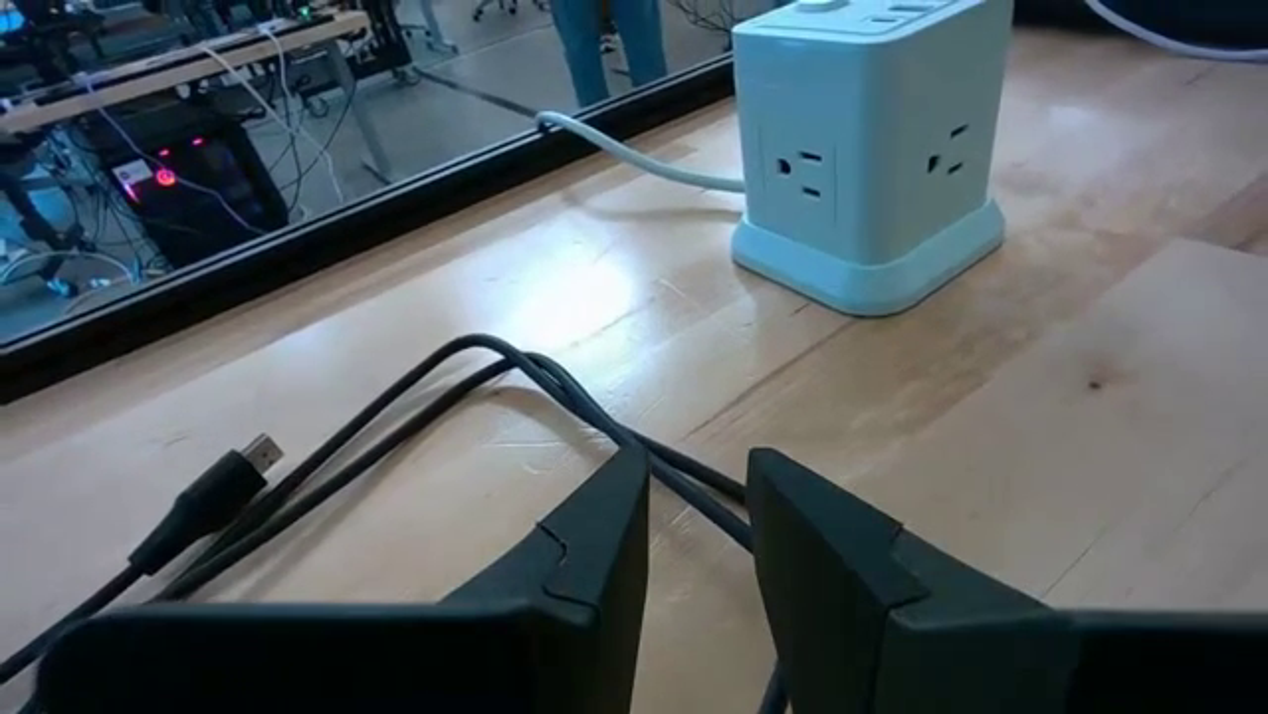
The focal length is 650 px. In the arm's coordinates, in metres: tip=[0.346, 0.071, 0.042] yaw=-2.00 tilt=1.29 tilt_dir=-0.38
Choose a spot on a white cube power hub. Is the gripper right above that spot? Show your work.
White cube power hub: at (874, 149)
Going straight down, the gripper lands at: (723, 637)
Offset right in the image ≈ 0.062 m
Offset up in the image ≈ 0.114 m
Image right, in the arm's axes = (cos(yaw), sin(yaw)) = (cos(-2.00), sin(-2.00)) = (-0.416, -0.909)
Image up, in the arm's axes = (-sin(yaw), cos(yaw)) = (0.909, -0.416)
Move = offset right × image right + offset up × image up = 0.062 × (-0.416, -0.909) + 0.114 × (0.909, -0.416) = (0.078, -0.104) m
Goal = tip + move = (0.346, 0.071) + (0.078, -0.104) = (0.424, -0.033) m
Distance to move = √(0.078² + (-0.104)²) = 0.130 m
Lined up (within 0.02 m)? 0.130 ≥ 0.02, so no
